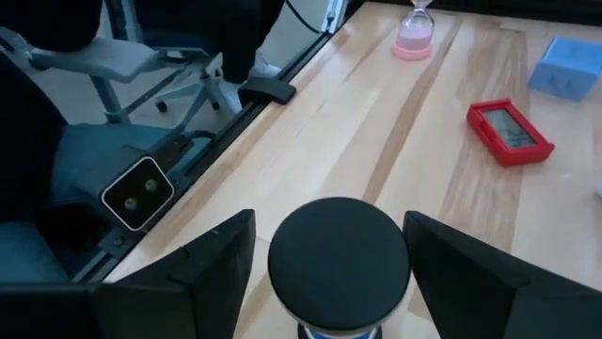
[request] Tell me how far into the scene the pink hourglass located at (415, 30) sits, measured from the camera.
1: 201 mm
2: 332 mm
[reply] 2
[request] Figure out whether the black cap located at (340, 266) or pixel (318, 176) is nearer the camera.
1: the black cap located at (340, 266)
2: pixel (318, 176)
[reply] 1
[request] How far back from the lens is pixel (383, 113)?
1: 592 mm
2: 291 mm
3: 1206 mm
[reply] 2
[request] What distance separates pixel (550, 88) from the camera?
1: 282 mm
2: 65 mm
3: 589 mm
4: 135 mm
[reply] 1
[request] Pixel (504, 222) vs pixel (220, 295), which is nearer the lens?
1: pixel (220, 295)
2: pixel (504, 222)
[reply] 1
